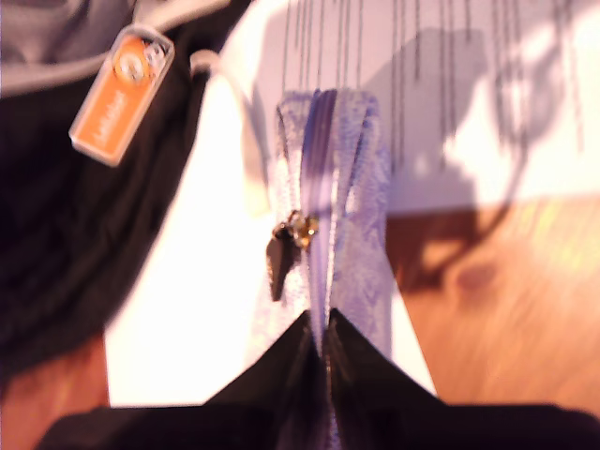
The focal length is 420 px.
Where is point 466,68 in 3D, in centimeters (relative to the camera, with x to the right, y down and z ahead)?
(8.0, -8.1, 21.3)

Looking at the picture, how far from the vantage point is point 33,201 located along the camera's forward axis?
0.328 m

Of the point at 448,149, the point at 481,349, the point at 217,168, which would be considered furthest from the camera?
the point at 217,168

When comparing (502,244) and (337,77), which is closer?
(502,244)

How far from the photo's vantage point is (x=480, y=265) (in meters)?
0.189

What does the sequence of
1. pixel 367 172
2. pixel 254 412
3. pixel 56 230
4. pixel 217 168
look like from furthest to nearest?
pixel 56 230 > pixel 217 168 > pixel 367 172 > pixel 254 412

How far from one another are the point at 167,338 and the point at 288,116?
0.600ft

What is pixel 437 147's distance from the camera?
211 mm

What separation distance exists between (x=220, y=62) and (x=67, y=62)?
124 millimetres

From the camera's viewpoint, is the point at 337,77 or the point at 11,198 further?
the point at 11,198

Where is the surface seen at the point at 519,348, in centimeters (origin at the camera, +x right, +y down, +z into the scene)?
(8.8, 4.9, 17.5)

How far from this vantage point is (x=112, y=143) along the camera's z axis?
0.324 metres

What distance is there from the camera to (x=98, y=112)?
316 millimetres

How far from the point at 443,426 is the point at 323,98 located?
4.49 inches

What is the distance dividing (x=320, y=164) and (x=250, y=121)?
156 millimetres

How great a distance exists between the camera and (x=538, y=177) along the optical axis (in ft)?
0.610

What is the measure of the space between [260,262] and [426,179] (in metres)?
0.104

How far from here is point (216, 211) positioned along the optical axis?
0.892 ft

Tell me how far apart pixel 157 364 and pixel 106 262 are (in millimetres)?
78

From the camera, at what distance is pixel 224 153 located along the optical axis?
279mm

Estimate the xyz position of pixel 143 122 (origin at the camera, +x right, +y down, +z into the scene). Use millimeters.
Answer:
(-117, -78, 307)

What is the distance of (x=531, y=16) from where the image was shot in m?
0.203

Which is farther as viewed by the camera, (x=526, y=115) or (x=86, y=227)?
(x=86, y=227)
